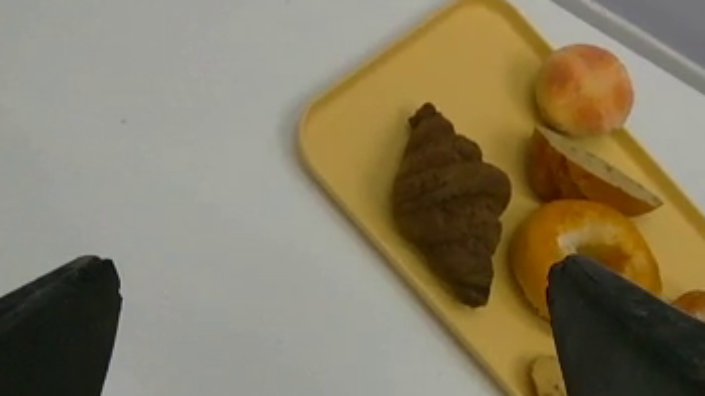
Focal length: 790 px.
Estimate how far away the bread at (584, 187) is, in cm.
50.0
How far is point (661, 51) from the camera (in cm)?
65.2
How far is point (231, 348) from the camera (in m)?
0.388
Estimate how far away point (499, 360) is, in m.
0.444
